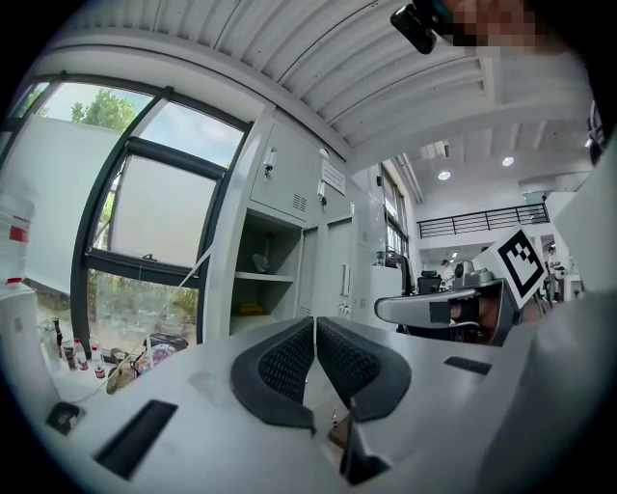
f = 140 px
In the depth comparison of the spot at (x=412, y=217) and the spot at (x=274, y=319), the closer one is the spot at (x=274, y=319).
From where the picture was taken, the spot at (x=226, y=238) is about 465 mm away.
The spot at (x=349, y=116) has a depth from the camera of 1320 mm.
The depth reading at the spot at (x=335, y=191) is 796 mm.
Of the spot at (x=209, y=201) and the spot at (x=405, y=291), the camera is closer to the spot at (x=209, y=201).
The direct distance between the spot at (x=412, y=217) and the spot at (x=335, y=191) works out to 6438 mm.
